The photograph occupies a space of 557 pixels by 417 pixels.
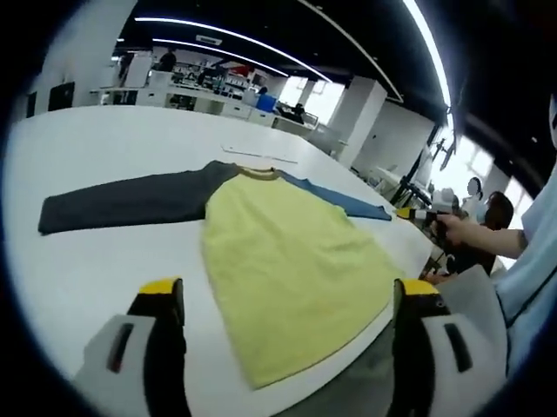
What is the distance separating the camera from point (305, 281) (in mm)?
234

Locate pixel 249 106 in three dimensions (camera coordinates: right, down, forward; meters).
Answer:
(-0.538, -1.386, 2.332)

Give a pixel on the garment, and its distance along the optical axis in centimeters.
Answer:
(287, 252), 26.7 centimeters

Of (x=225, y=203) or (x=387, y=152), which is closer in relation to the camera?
(x=225, y=203)

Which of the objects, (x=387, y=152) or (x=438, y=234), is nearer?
(x=438, y=234)

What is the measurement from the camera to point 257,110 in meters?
2.306

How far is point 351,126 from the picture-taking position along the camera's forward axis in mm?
4056

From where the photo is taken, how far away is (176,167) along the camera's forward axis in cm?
33.6

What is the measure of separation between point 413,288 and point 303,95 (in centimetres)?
694.3

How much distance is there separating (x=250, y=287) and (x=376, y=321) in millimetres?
190

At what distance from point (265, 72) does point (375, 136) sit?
466.6cm

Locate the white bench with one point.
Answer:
(104, 139)

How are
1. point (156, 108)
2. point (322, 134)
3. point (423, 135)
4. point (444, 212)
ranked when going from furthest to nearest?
point (423, 135), point (322, 134), point (156, 108), point (444, 212)

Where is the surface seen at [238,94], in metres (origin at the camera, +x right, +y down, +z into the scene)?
(-1.501, -3.405, 4.873)

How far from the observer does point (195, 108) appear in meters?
3.883

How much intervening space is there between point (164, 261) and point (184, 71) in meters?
6.581

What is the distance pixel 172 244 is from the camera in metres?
0.193

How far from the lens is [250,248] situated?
24.5 centimetres

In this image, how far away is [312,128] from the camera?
3.084 m
